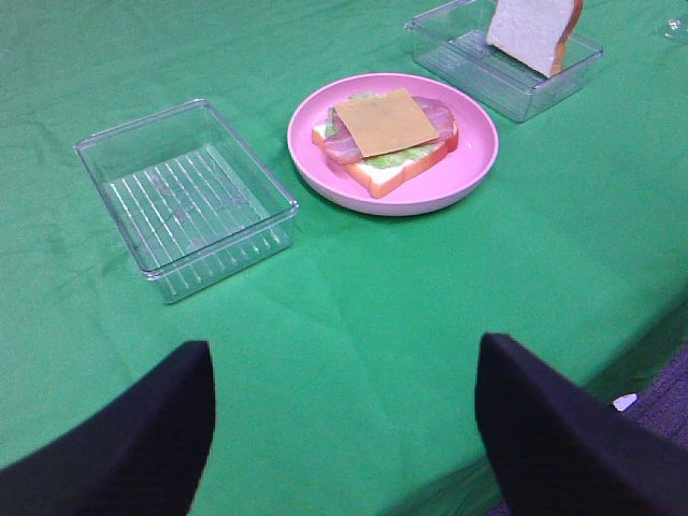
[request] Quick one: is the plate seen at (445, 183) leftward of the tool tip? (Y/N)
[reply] N
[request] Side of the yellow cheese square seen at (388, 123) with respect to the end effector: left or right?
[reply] Hmm, right.
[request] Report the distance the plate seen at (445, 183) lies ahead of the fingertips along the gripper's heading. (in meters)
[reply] Approximately 0.403 m.
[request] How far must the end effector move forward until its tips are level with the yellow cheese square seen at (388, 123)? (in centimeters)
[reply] 44.2 cm or so.
